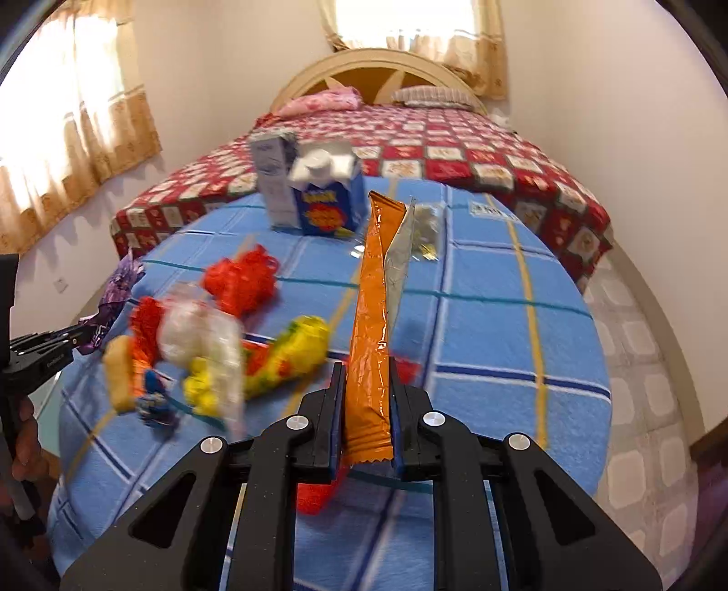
the spot at pixel (x=381, y=471) distance from viewpoint:
13.5 centimetres
the spot at pixel (x=596, y=373) → the spot at pixel (x=196, y=272) length:
41.8 centimetres
the spot at pixel (x=253, y=323) distance from lens:
23.6 centimetres
true distance the spot at pixel (x=253, y=323) to the spot at pixel (x=224, y=123):
305.6 centimetres
estimated depth of the spot at pixel (x=596, y=373):
14.8 centimetres
